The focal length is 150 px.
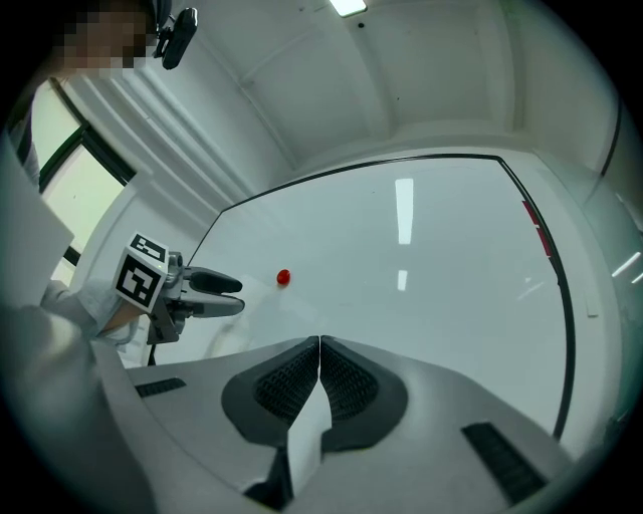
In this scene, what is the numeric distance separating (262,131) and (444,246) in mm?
2213

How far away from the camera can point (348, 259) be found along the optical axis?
9.80 inches

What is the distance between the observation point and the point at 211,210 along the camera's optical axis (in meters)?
1.23

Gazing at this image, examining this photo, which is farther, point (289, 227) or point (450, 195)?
point (289, 227)

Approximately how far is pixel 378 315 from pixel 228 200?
1.50m

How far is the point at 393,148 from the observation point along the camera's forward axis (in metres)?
1.41

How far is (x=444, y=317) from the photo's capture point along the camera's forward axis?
0.479ft

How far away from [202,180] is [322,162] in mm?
1437

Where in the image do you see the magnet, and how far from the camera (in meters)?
(283, 277), 0.279 meters

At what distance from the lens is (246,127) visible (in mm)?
1272

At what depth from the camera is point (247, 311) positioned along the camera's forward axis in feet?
0.96

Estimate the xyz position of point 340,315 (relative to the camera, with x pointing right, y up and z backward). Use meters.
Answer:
(0.027, -0.077, -0.207)

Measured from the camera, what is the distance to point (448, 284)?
16.1 cm

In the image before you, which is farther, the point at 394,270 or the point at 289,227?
the point at 289,227

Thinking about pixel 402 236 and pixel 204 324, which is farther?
pixel 204 324

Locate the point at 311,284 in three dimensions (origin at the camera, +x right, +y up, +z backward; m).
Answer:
(-0.015, -0.040, -0.255)

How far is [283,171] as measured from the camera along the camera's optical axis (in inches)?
72.14
